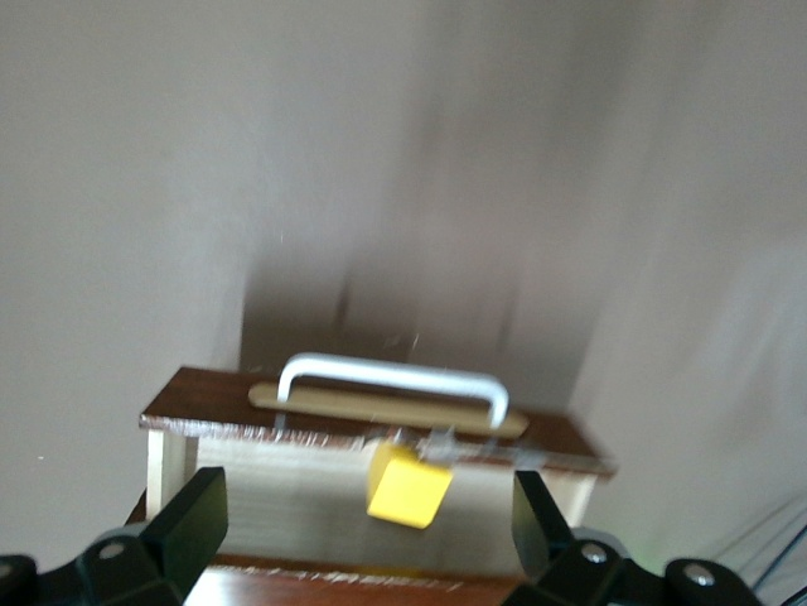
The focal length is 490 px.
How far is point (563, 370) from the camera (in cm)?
53.8
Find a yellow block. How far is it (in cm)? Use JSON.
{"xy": [407, 489], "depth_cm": 36.2}
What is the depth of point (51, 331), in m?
0.478
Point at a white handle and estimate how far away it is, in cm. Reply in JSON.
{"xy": [460, 384], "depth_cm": 37.9}
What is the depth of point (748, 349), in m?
0.551
